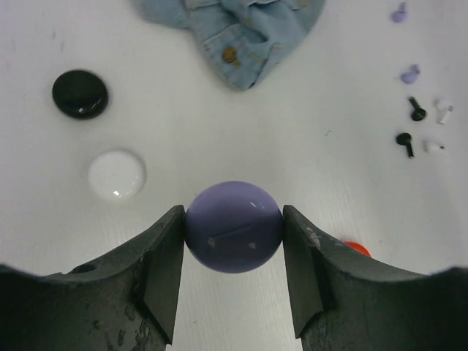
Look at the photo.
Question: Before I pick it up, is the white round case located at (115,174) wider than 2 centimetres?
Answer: Yes.

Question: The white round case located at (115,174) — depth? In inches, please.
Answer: 10.4

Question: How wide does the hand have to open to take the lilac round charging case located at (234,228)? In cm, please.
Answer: 4.5

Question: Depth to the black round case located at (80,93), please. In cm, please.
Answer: 26.8

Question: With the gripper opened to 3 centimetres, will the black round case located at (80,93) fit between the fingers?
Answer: No.

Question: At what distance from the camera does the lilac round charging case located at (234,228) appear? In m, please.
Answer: 0.129

